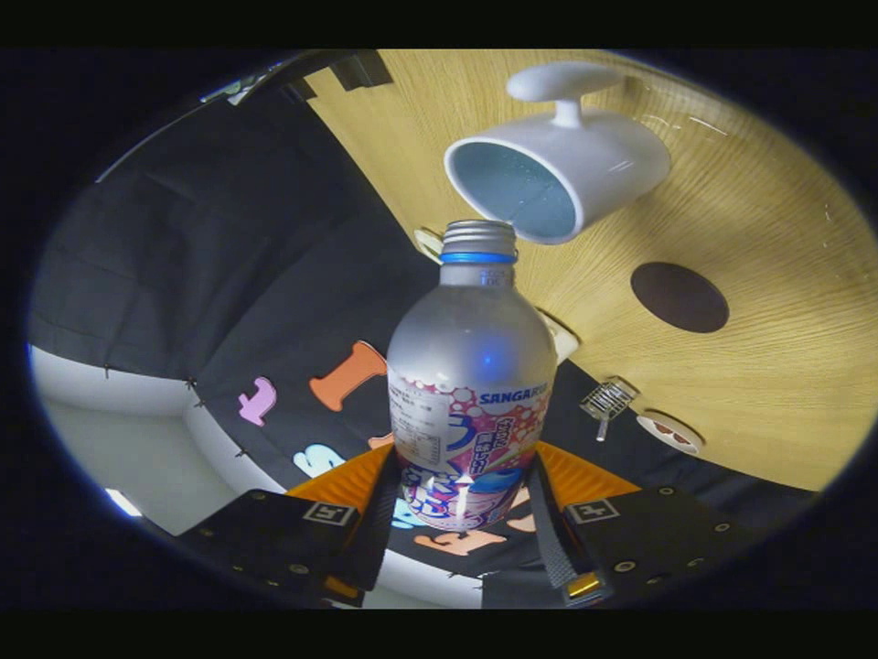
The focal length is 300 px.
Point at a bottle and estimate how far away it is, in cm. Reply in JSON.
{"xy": [471, 346], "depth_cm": 9.0}
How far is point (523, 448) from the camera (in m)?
0.107
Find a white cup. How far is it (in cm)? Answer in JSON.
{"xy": [557, 167], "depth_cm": 8.5}
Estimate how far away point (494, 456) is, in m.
0.101
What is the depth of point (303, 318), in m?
0.817
